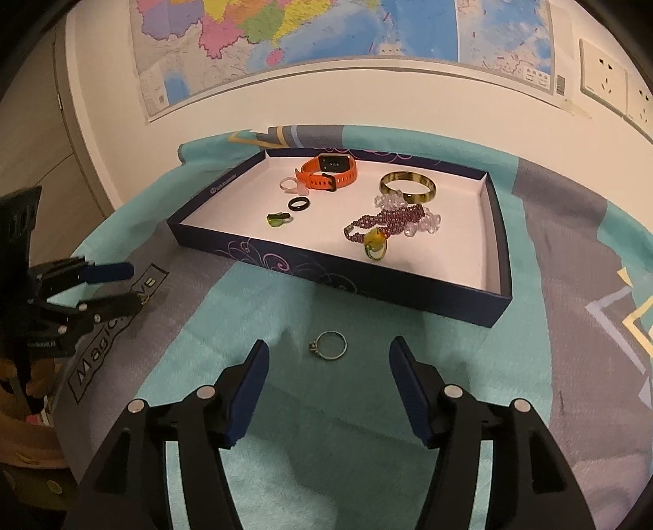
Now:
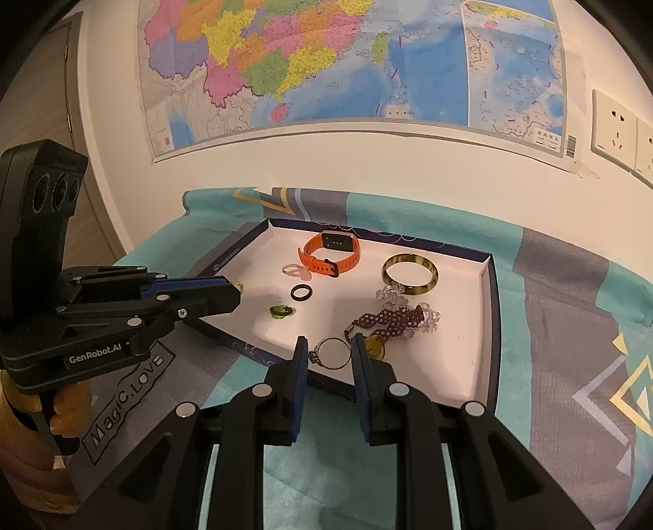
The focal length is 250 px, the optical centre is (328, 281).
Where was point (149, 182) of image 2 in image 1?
[143, 143]
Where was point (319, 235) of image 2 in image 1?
[316, 158]
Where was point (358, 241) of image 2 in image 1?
[355, 162]
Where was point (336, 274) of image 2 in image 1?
[333, 188]
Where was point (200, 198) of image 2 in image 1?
[196, 148]
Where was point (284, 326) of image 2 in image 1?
[282, 231]
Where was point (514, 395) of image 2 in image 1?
[527, 297]
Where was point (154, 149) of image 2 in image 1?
[149, 109]
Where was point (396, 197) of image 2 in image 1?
[392, 128]
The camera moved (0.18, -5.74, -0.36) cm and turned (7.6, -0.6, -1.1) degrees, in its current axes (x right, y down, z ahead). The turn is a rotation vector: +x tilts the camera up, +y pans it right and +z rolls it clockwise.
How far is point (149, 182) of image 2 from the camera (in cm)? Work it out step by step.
In image 1: (143, 143)
Lens distortion: too large to triangulate
Estimated depth: about 62.9 cm
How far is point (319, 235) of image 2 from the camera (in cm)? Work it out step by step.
In image 1: (316, 158)
Lens distortion: too large to triangulate
Estimated depth: about 30.7 cm
